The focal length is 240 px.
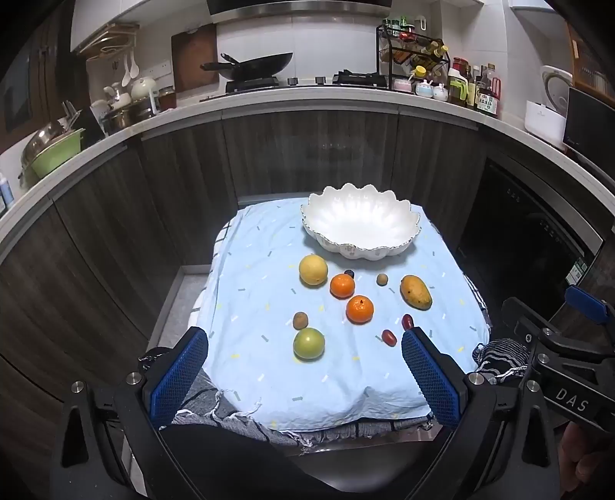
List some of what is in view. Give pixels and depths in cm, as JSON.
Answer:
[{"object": "mango", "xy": [416, 291], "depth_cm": 39.5}, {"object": "green fruit", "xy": [308, 343], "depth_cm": 32.5}, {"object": "yellow round fruit", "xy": [313, 269], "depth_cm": 43.4}, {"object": "tabletop", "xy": [346, 385], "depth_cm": 30.5}, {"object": "empty white scalloped bowl", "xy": [408, 215], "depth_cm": 54.4}, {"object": "small brown fruit", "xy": [300, 320], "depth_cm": 37.9}]

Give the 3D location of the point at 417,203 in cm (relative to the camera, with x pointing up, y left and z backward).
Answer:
(23.7, -46.1, -87.4)

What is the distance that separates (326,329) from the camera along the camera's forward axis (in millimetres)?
384

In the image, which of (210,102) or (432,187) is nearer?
(210,102)

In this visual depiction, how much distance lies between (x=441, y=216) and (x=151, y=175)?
1229 mm

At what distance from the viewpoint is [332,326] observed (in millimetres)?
386

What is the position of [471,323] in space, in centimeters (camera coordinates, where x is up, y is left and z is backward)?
(-11.7, -31.5, -35.6)

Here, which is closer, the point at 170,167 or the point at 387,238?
the point at 387,238

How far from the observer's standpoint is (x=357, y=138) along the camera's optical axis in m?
0.70

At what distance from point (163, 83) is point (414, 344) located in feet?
5.04

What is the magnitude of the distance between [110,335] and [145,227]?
45.0 cm

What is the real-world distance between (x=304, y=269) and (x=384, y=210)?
310mm

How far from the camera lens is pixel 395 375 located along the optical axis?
30.9cm

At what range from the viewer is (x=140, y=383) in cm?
6.2

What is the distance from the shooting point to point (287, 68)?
0.92m

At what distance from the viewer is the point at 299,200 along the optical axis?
0.71 metres

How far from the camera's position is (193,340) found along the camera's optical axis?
0.306ft
